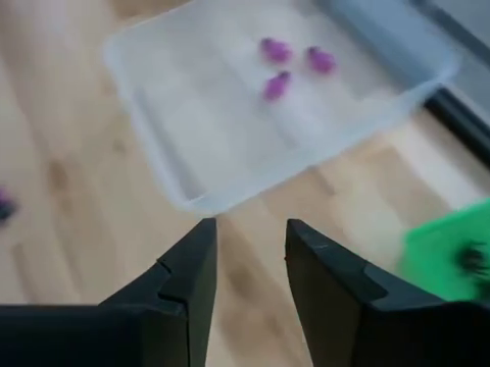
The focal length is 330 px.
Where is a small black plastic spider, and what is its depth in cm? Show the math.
Position in the image: (470, 256)
Opposite edges: (466, 243), (476, 274)
Apparent size = sqrt((476 - 466)**2 + (274 - 243)**2) = 33 px
Real size ~ 2.4 cm
Depth = focal length * real size / apparent size = 330 * 2.4 / 33 = 24.0 cm
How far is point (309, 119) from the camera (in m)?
0.324
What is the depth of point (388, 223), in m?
0.279
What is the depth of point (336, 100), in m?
0.330
